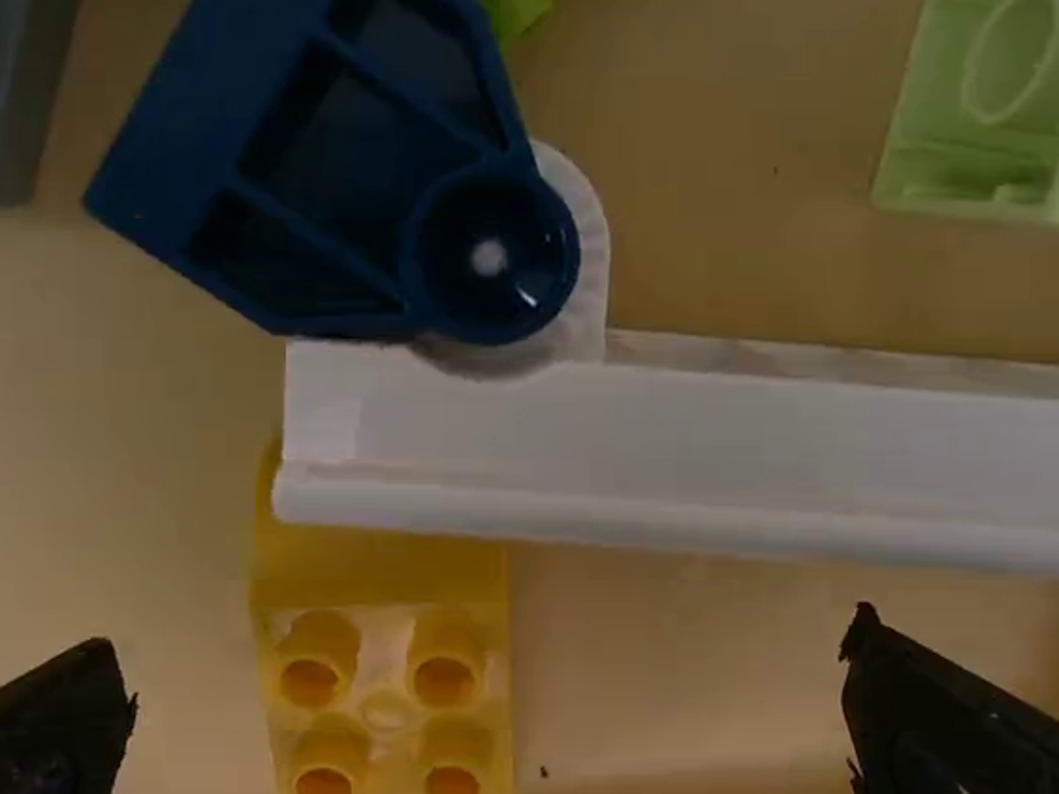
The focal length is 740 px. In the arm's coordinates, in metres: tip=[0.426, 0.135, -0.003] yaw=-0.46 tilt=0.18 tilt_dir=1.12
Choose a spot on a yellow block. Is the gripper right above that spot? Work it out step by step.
Yellow block: pixel (388, 710)
Going straight down, the gripper lands at: (486, 672)
Offset right in the image: about -0.012 m
Offset up in the image: about -0.005 m
Image right, in the arm's axes = (cos(yaw), sin(yaw)) = (cos(-0.46), sin(-0.46)) = (0.896, -0.444)
Image up, in the arm's axes = (-sin(yaw), cos(yaw)) = (0.444, 0.896)
Move = offset right * image right + offset up * image up = -0.012 * (0.896, -0.444) + (-0.005) * (0.444, 0.896) = (-0.013, 0.001) m
Goal = tip + move = (0.426, 0.135) + (-0.013, 0.001) = (0.413, 0.136) m
Length of the move = sqrt((-0.013)^2 + 0.001^2) = 0.013 m
Lined up (within 0.02 m)? 0.013 < 0.02, so yes
